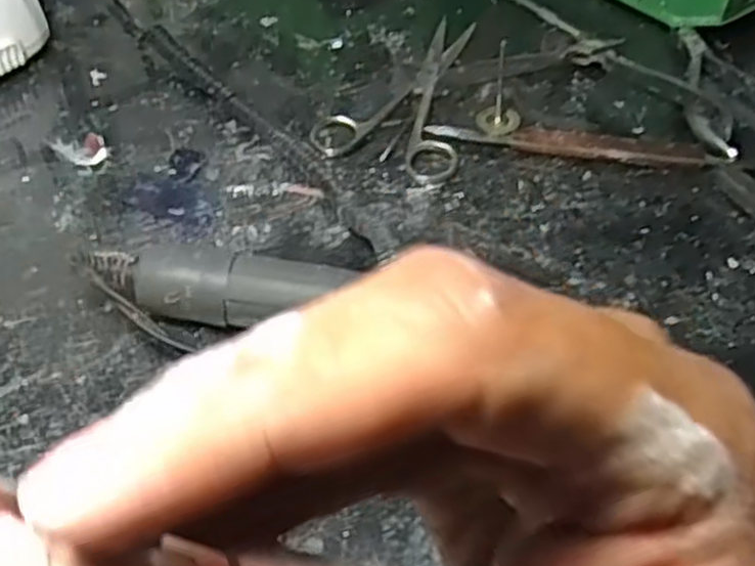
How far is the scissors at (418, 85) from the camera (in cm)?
41.9
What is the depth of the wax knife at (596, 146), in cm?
38.6
